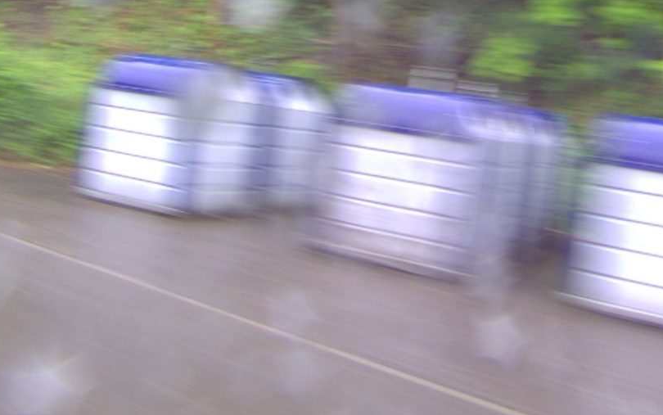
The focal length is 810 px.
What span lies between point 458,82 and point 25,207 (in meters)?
8.81

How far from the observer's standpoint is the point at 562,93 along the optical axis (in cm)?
1470

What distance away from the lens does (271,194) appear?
10034mm

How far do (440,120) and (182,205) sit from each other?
3.01 metres

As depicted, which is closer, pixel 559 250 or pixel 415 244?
pixel 415 244

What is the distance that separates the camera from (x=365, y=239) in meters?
7.76

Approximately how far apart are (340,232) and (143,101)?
2830mm

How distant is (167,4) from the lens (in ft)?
63.2

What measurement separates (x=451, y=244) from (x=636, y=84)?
895 cm

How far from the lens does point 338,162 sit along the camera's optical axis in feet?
25.8

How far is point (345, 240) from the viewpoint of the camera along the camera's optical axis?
25.9ft

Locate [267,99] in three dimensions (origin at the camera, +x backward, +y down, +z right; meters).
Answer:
(-9.93, -1.26, -0.75)

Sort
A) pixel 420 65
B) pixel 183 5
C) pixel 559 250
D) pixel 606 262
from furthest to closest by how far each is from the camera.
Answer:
1. pixel 183 5
2. pixel 420 65
3. pixel 559 250
4. pixel 606 262

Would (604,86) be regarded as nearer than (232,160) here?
No

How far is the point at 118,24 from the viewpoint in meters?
18.0

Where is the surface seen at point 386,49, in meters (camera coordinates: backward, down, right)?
(-16.47, -3.12, 1.14)

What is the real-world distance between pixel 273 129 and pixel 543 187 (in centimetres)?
324

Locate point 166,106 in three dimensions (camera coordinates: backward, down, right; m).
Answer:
(-8.99, -1.05, -1.73)

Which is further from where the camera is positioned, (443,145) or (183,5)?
(183,5)

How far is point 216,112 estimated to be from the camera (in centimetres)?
906

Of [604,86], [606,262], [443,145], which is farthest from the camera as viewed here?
[604,86]

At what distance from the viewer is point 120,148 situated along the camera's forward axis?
30.8 ft

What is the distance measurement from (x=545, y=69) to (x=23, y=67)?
965 centimetres
